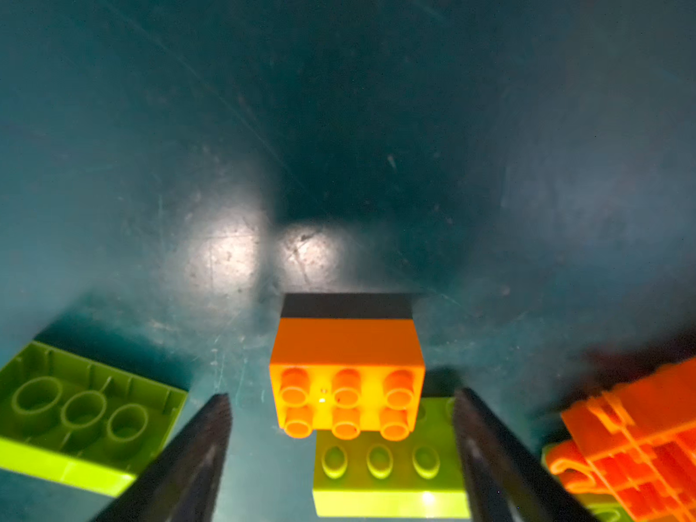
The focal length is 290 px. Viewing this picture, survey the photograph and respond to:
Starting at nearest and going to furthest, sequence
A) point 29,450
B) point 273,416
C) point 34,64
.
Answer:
point 34,64
point 29,450
point 273,416

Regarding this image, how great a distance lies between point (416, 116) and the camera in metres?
0.074

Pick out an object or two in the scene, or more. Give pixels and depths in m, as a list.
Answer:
- orange brick (346,361): 0.094 m
- dark green table (92,181): 0.080 m
- upturned lime brick (61,429): 0.102 m

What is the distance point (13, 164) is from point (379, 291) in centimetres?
11.6

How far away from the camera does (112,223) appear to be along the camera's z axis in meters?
0.087

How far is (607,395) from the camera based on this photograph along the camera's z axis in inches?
4.37

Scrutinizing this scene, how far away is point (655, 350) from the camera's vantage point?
0.120m

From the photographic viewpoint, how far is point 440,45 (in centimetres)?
6.6

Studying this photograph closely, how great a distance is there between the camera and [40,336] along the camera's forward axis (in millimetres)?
111

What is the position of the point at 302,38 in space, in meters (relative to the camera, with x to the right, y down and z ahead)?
(-0.011, -0.048, 0.064)

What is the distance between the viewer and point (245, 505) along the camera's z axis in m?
0.184

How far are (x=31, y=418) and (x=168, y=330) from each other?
0.049 m

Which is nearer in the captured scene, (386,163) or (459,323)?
(386,163)

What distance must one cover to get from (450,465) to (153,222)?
0.410ft

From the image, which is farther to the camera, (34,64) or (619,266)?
(619,266)

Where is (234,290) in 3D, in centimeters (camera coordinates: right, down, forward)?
(-4.0, 0.9, 10.1)

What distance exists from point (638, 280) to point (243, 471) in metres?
0.193

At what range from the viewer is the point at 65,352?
0.371ft
